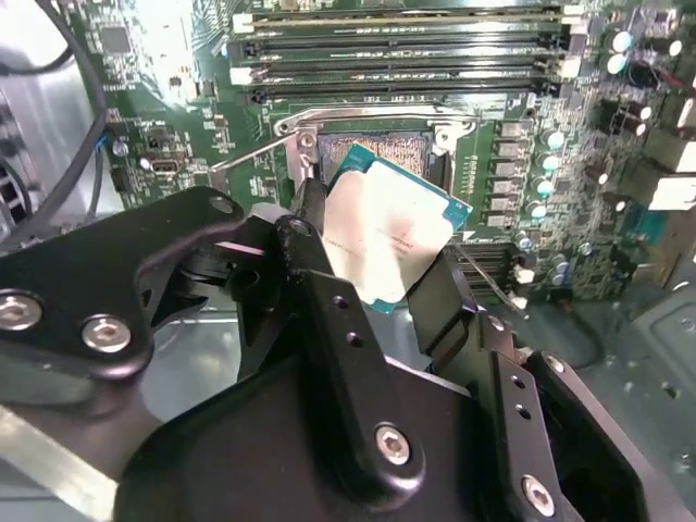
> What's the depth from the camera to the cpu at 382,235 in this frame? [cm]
14.4 cm or so.
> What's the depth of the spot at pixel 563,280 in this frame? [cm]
27.6 cm or so.
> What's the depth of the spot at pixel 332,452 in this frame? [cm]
6.3 cm or so.
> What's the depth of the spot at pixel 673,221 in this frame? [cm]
23.3 cm or so.
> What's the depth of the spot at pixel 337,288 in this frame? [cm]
9.0 cm or so.
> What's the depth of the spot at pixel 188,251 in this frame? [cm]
9.0 cm or so.
